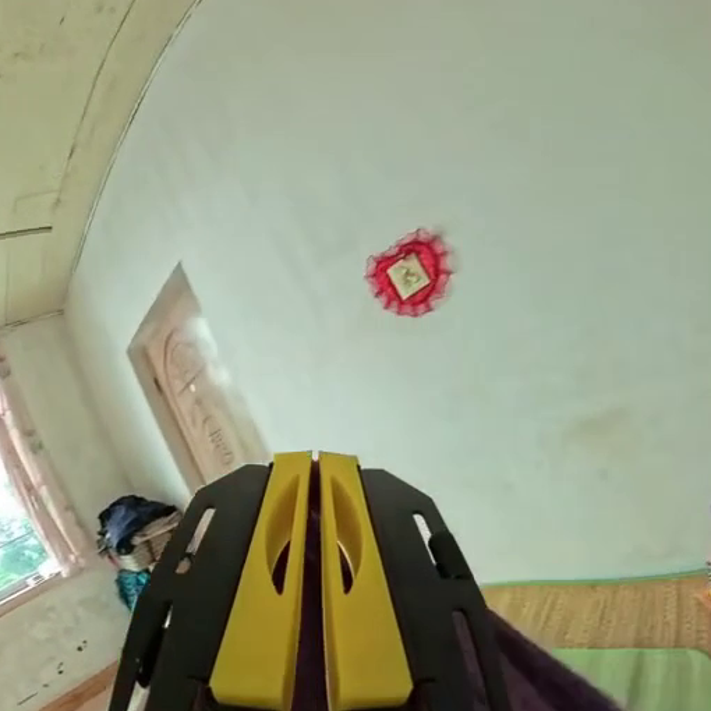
> The spot at pixel (29, 513) and the spot at pixel (77, 226): distance in feet? Number only.
8.0
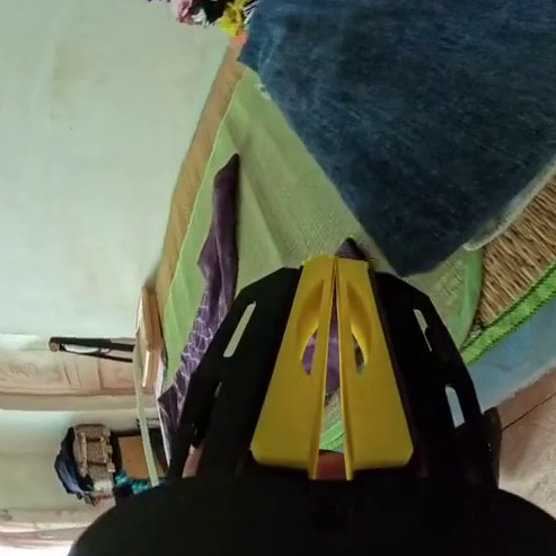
> The spot at pixel (156, 142) and the spot at pixel (288, 229): distance in feet? Number only.
2.4
